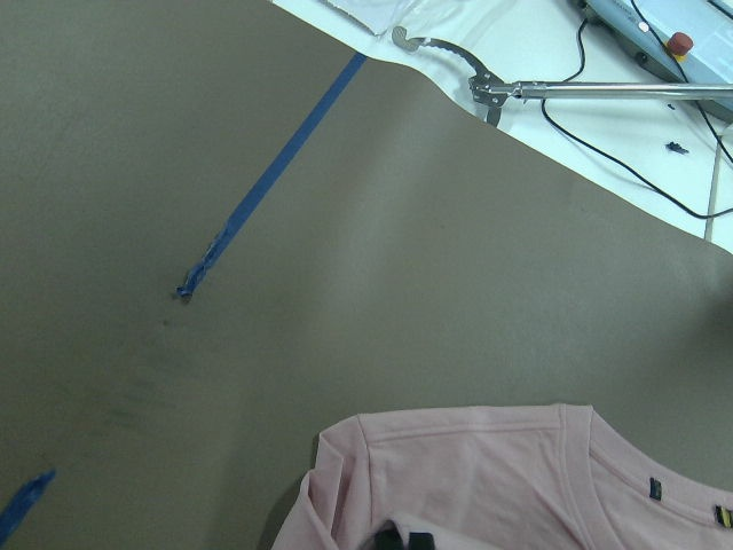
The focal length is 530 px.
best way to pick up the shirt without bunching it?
Pinch both shoulder seams, lift slowly.
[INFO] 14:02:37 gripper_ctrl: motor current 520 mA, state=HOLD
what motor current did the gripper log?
520 mA
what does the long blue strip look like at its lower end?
It's crumpled and bunched up at that end, unlike the flat part above.
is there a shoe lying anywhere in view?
No, no shoe in view.
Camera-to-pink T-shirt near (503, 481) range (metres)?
Around 0.31 metres.
